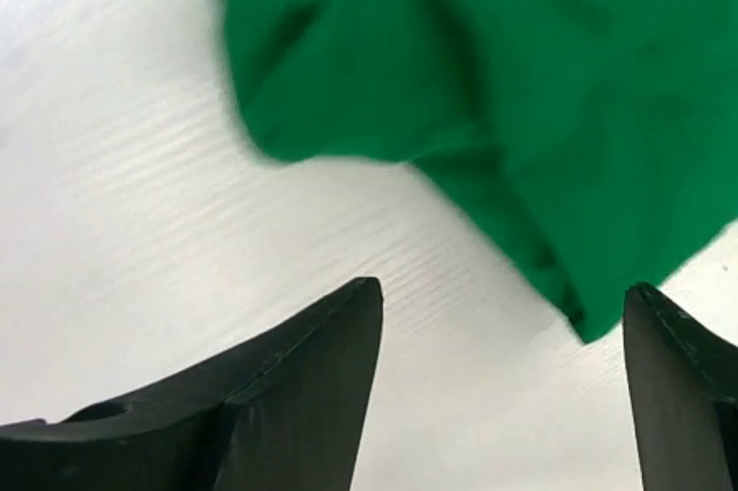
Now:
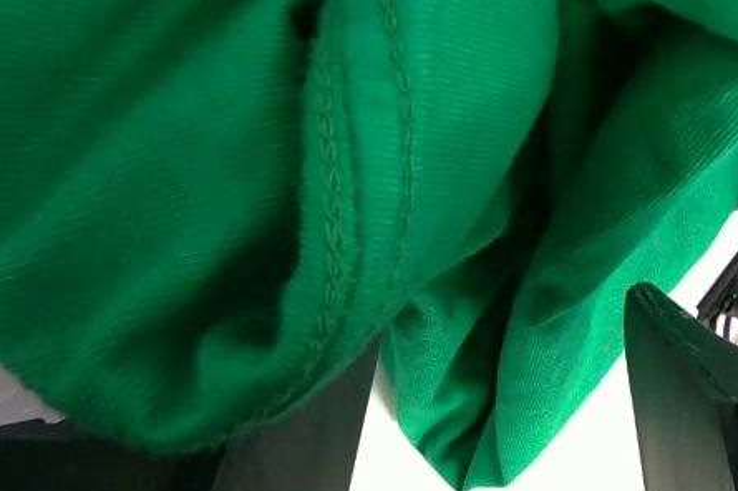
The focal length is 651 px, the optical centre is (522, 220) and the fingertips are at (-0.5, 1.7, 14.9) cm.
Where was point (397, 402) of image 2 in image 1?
[504, 251]
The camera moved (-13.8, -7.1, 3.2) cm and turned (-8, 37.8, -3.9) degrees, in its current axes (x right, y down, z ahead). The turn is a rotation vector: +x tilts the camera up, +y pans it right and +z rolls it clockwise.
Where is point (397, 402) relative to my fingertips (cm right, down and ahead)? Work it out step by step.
In image 1: (504, 251)
Lens distortion: small
Without the rotation = (504, 251) rotated by (8, -37.8, 3.9) degrees = (-13, 132)
Parallax in x = -13 − 397 = -410 px
Pixels from centre = -13 − 522 = -535 px
Depth = (focal length × move right − pixels from centre × move ahead) ÷ parallax = (651 × (-13.8) − (-535) × 3.2) ÷ (-410) = (-8983.8 − (-1712)) ÷ (-410) = -7271.8 ÷ (-410) = 17.7 cm
Right of the camera = (x − centre x) × depth ÷ focal length = (397 − 522) × 17.7 ÷ 651 = -3.4 cm
Down from the camera = (y − centre y) × depth ÷ focal length = (402 − 220) × 17.7 ÷ 651 = 4.9 cm
From the fingertips = (right, down, depth) − fingertips = (-3.4, 4.9, 17.7) − (-0.5, 1.7, 14.9) = (-2.9, 3.2, 2.8) cm
Between the fingers? no
